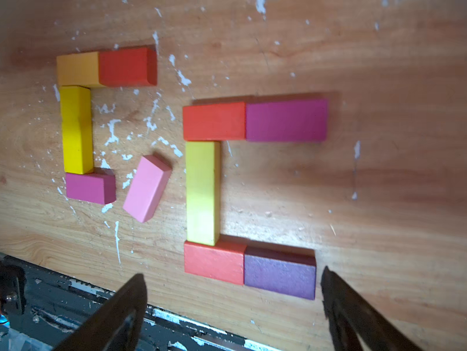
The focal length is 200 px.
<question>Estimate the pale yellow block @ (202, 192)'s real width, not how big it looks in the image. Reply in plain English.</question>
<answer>The estimated width of the pale yellow block @ (202, 192) is 3.2 centimeters.</answer>
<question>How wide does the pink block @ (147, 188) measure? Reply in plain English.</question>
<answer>The estimated width of the pink block @ (147, 188) is 3.4 centimeters.</answer>
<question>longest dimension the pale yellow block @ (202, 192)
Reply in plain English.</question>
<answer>The longest visible dimension of the pale yellow block @ (202, 192) is 8.9 centimeters.</answer>
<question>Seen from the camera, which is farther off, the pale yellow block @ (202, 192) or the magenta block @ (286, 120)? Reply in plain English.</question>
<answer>Measured from the camera, the farther of the pale yellow block @ (202, 192) and the magenta block @ (286, 120) is the pale yellow block.</answer>
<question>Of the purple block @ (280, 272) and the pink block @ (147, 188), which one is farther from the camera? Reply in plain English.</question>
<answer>Of the pink block @ (147, 188) and the purple block @ (280, 272), the more distant from the viewpoint is the pink block.</answer>
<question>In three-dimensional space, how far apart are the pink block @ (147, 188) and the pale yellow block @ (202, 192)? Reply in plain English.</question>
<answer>The pink block @ (147, 188) and the pale yellow block @ (202, 192) sit about 6.3 centimeters from each other.</answer>
